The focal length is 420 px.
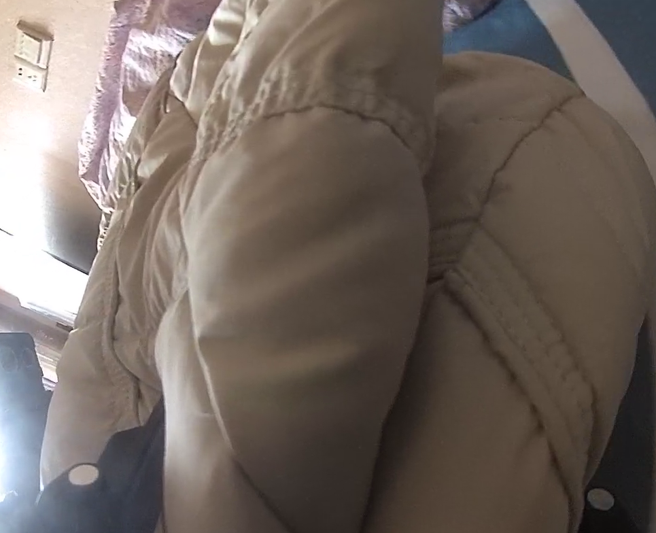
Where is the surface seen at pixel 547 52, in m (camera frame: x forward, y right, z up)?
(0.196, 0.131, 0.125)

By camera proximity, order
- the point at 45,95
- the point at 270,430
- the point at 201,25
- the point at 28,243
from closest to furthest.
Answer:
the point at 270,430 → the point at 201,25 → the point at 45,95 → the point at 28,243

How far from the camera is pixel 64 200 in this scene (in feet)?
3.525

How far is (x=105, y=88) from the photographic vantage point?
52.6cm

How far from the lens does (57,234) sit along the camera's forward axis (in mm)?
1131

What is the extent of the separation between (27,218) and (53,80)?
0.643 metres

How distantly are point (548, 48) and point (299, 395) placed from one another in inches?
9.54

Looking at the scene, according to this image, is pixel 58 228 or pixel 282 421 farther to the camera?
pixel 58 228

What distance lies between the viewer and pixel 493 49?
24.0 cm

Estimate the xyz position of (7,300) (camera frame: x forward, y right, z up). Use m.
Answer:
(2.656, -2.592, -0.243)

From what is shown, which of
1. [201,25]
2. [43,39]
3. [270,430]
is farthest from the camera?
[43,39]

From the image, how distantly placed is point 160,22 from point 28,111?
592mm

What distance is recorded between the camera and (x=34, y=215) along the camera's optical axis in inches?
43.26

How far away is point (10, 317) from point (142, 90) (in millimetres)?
3206

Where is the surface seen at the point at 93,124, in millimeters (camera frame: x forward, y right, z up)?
(600, -390, 250)

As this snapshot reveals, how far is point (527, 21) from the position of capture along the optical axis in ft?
0.724

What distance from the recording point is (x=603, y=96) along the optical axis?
0.155 meters

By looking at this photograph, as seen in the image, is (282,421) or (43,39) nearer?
(282,421)

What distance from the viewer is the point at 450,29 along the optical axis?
284 mm

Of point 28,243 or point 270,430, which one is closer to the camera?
point 270,430

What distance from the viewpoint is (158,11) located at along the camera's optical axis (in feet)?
1.313

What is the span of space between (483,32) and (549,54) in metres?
0.078
